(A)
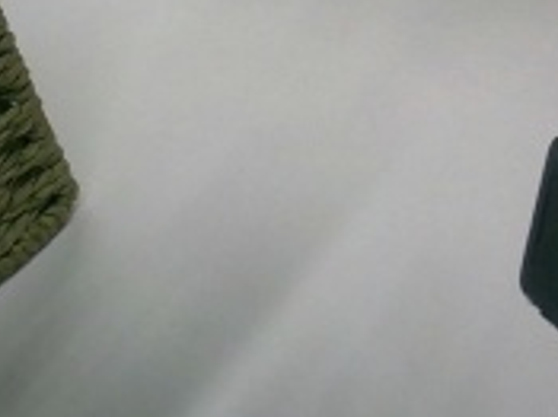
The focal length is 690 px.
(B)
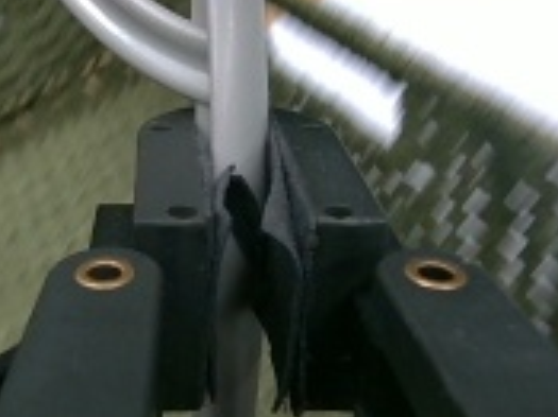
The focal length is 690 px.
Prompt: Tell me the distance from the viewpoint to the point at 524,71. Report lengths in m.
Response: 0.379 m

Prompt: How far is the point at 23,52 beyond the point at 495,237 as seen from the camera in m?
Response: 0.152 m

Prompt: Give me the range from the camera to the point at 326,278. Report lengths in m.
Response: 0.084 m

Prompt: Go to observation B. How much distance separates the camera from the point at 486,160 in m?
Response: 0.202 m

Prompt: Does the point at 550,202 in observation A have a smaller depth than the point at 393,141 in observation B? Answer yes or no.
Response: Yes

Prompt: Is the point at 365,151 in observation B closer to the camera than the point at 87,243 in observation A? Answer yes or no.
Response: No

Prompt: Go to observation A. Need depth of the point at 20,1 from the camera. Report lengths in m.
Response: 0.236 m

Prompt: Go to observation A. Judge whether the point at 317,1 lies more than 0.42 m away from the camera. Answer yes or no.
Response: No

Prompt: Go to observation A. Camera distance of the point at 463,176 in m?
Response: 0.176 m

